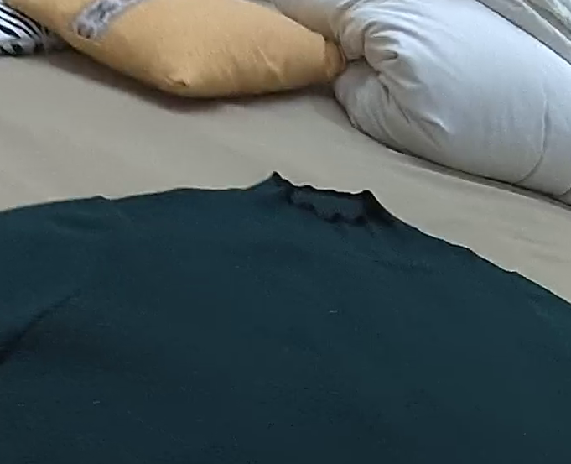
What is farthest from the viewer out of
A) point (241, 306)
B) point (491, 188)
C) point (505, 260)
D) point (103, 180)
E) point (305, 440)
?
point (491, 188)

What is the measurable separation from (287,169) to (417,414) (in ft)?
0.938

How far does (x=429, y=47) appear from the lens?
1.963 ft

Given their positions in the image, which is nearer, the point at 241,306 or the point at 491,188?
the point at 241,306

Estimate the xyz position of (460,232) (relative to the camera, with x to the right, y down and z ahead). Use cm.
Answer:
(18.4, -0.9, 51.8)

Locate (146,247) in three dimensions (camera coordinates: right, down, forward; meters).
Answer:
(-0.089, 0.009, 0.322)

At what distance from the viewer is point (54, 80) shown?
576mm

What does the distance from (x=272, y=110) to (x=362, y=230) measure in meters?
0.277

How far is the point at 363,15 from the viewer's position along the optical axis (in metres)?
0.681

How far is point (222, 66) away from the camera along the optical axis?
580 millimetres

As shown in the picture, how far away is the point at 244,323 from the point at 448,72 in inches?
18.13

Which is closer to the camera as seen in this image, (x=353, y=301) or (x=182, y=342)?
(x=182, y=342)

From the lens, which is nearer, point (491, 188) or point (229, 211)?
point (229, 211)

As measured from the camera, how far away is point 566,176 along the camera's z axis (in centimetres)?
70.0

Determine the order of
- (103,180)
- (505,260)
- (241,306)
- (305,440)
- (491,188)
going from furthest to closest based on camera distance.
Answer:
1. (491,188)
2. (505,260)
3. (103,180)
4. (241,306)
5. (305,440)

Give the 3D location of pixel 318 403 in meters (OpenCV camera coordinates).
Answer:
(0.019, 0.088, 0.258)

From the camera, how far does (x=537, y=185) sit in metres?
0.714

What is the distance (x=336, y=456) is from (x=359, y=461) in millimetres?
13

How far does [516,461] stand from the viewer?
0.892 ft

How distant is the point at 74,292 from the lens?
0.268 metres

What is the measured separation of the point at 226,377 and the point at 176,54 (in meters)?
0.416

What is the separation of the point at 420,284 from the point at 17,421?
0.307 meters

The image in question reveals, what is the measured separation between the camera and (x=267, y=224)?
39.3 cm
